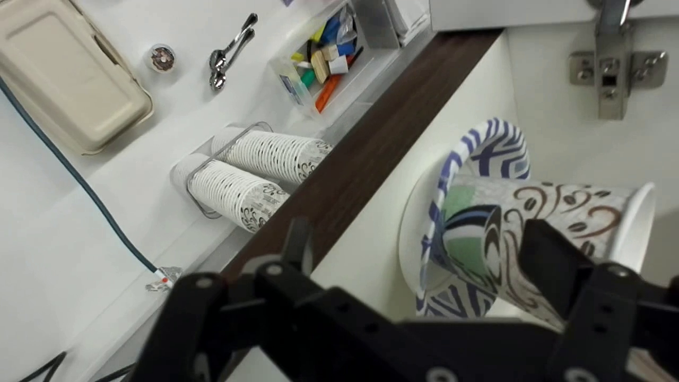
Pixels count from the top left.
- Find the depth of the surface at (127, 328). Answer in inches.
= 28.0
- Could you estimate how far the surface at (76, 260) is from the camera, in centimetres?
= 70.7
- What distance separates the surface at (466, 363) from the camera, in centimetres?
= 8.1
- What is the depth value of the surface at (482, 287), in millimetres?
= 227
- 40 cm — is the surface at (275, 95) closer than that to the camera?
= no
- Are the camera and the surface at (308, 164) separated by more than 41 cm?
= yes
